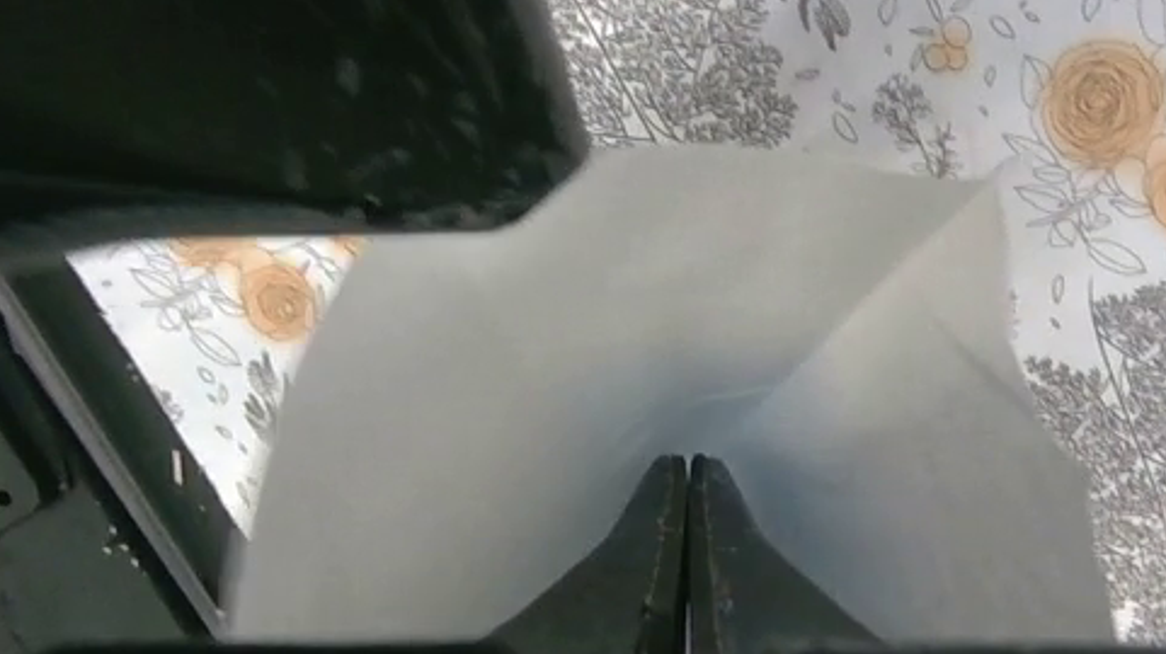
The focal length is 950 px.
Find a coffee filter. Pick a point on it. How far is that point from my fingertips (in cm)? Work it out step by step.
Where the fingertips would meet: pixel (681, 478), depth ≈ 14.9 cm
Coffee filter: pixel (636, 345), depth ≈ 31.5 cm
Forward = object depth - fingertip depth = 31.5 - 14.9 = 16.6 cm
Right of the fingertips ≈ -1.7 cm
Down from the fingertips ≈ -2.2 cm
Distance = sqrt(forward^2 + right^2 + down^2) = sqrt(16.6^2 + (-1.7)^2 + (-2.2)^2) = 16.8 cm
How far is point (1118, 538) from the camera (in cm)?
32.4
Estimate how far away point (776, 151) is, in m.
0.310
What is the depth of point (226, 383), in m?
0.341
